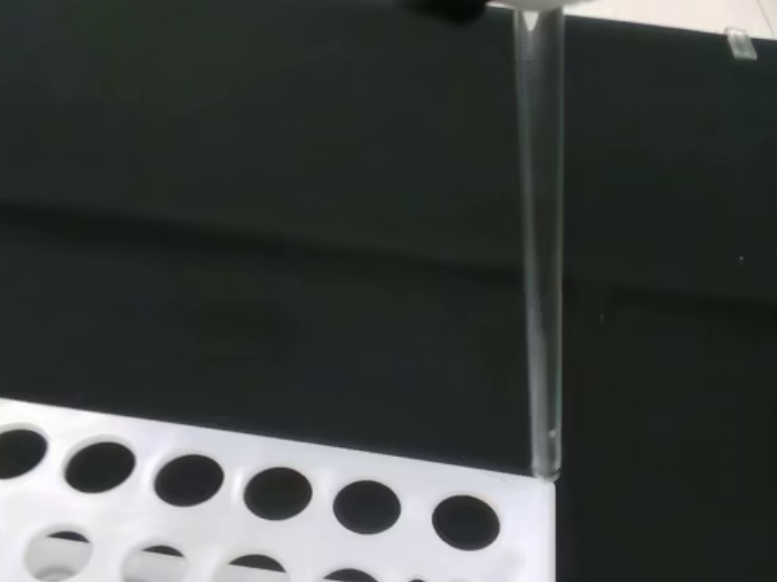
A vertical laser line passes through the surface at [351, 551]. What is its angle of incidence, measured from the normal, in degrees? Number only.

9

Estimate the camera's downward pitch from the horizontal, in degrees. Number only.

42

